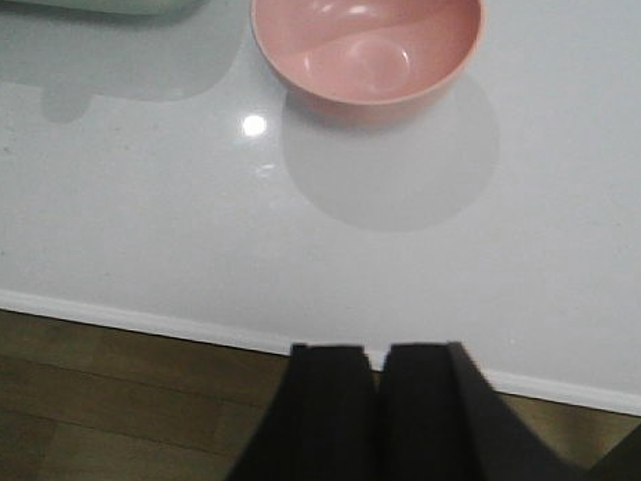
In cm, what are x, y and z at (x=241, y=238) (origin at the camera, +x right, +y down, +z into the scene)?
(-4.6, -0.1, 39.9)

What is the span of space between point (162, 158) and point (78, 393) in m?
0.851

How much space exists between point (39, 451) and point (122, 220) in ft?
2.827

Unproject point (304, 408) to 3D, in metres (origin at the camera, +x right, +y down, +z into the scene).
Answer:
(-0.002, 0.022, 0.092)

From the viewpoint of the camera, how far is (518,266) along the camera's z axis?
384mm

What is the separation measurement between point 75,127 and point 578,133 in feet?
1.028

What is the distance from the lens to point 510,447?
8.0cm

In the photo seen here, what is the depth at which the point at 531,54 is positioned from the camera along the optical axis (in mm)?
440

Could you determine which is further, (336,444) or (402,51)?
(402,51)

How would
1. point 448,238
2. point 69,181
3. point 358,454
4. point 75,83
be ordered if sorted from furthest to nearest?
1. point 75,83
2. point 69,181
3. point 448,238
4. point 358,454

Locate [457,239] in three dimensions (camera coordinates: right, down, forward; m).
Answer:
(0.080, 0.000, 0.392)

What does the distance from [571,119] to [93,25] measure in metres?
0.320

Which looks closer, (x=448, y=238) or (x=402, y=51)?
(x=448, y=238)

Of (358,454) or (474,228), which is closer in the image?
(358,454)

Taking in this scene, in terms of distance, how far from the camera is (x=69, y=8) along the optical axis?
1.539 ft

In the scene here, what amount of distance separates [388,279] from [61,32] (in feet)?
0.904

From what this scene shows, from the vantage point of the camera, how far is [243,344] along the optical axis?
1.232ft

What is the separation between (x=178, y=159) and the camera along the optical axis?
42.2cm

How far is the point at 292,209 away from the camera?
1.329ft

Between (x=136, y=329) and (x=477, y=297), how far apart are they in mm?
188

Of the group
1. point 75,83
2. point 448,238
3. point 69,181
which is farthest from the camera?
point 75,83

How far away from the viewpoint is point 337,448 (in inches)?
3.29

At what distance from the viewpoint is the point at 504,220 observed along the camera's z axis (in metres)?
0.395
